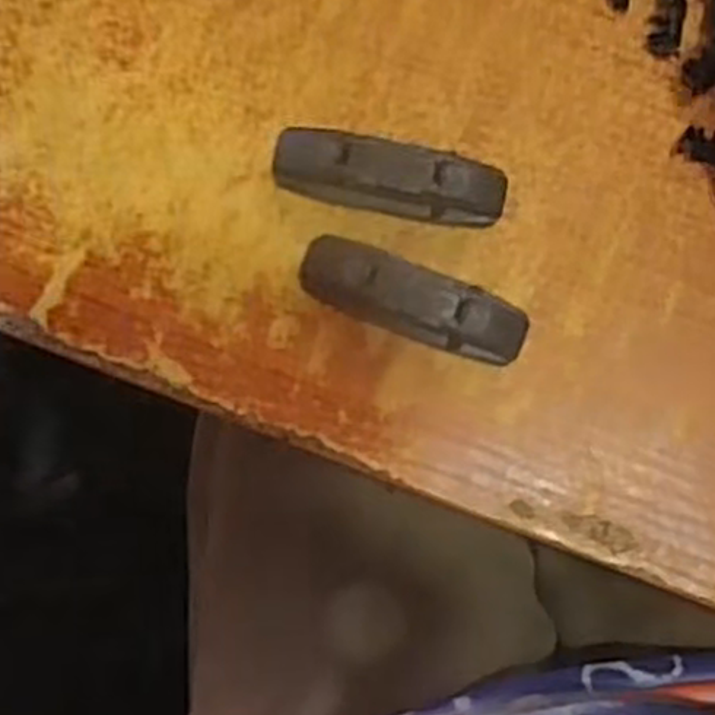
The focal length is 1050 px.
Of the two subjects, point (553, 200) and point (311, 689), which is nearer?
point (553, 200)

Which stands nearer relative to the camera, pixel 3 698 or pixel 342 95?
pixel 342 95

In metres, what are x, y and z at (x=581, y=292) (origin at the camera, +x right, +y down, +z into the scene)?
(0.074, -0.021, 0.344)

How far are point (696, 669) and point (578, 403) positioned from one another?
0.487 feet

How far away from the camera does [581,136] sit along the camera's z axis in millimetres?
349

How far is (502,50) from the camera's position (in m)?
0.354

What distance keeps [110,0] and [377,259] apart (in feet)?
0.407

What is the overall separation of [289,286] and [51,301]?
7.5cm

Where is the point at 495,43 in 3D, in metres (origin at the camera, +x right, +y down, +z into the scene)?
(0.046, -0.103, 0.354)

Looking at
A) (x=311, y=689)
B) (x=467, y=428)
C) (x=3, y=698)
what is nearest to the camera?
(x=467, y=428)

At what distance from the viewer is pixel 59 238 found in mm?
351

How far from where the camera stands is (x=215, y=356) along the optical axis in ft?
1.131

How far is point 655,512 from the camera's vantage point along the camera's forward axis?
1.093ft

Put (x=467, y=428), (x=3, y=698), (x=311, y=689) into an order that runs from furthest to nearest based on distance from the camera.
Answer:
(x=3, y=698) → (x=311, y=689) → (x=467, y=428)

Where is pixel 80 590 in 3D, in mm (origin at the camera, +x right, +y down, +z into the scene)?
(-227, 193, 878)

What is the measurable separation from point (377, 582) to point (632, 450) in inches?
5.37

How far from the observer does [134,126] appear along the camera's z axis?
354 millimetres

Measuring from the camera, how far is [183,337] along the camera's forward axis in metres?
0.346

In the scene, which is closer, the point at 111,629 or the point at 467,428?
the point at 467,428

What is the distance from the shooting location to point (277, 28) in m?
0.357

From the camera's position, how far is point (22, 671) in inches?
33.36

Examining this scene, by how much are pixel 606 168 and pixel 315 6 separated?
109 millimetres

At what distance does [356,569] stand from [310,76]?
192 mm
